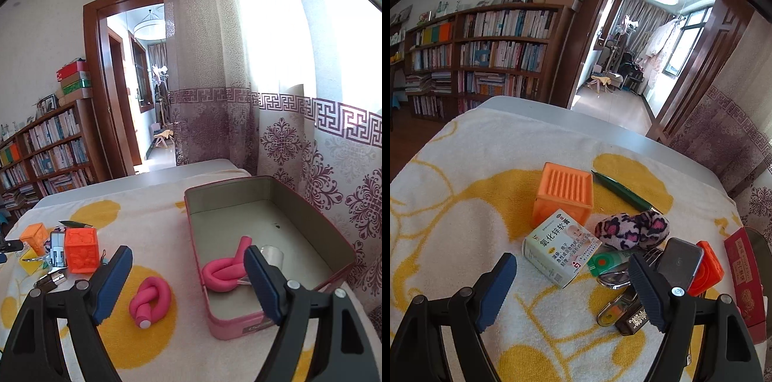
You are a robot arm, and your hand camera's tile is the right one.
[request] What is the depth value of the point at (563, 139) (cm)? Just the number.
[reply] 33.1
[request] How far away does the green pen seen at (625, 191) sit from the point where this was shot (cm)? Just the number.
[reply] 25.9
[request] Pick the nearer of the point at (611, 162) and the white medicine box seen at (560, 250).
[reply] white medicine box seen at (560, 250)
